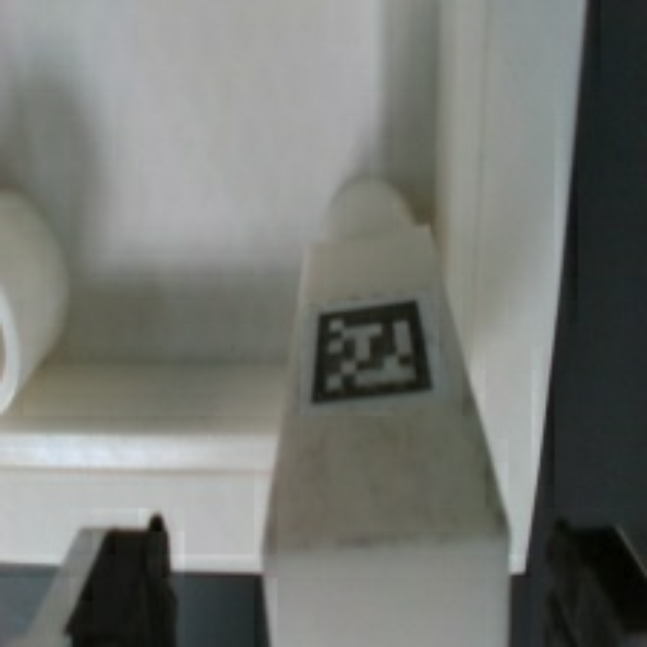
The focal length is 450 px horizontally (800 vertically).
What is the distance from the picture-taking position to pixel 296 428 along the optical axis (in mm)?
70

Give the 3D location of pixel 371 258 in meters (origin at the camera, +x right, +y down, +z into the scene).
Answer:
(0.010, -0.007, 0.101)

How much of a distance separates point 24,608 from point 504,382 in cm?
19.3

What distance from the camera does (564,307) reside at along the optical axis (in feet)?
0.466

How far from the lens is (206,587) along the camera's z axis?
17.6 centimetres

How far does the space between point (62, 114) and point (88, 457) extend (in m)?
0.057

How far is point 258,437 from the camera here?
0.130 meters

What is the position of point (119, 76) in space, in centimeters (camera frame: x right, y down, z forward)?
(-5.8, -3.8, 12.9)

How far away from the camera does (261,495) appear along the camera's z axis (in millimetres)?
135

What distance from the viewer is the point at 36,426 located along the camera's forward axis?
0.135 meters

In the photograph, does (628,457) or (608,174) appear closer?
(608,174)

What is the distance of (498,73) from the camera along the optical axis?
0.101 m

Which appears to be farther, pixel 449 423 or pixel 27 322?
pixel 27 322

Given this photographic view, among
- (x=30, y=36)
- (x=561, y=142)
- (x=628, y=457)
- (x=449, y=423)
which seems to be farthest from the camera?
(x=628, y=457)

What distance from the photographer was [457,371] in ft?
0.242

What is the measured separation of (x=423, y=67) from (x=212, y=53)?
0.058 metres

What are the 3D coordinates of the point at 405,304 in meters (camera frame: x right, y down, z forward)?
(0.015, -0.001, 0.088)

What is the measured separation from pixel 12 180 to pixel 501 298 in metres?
0.141

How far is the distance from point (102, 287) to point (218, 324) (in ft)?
0.120

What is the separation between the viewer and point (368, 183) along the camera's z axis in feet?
0.420

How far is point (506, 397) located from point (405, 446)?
0.065 meters

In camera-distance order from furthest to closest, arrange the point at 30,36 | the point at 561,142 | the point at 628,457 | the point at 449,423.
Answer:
the point at 628,457 → the point at 30,36 → the point at 561,142 → the point at 449,423

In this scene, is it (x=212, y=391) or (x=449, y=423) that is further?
(x=212, y=391)
